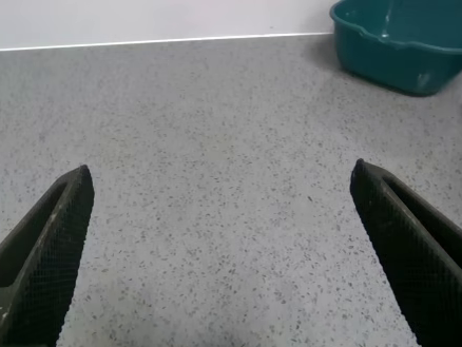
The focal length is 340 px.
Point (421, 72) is 42 millimeters above the work surface.
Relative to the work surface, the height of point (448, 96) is 0 millimeters.
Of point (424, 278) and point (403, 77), point (403, 77) is lower.
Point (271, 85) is 0 millimeters above the work surface.
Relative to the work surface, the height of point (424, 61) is 58 millimeters.
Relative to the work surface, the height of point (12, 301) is 193 millimeters.
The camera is 257 millimeters above the work surface.
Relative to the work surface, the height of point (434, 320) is 177 millimeters.
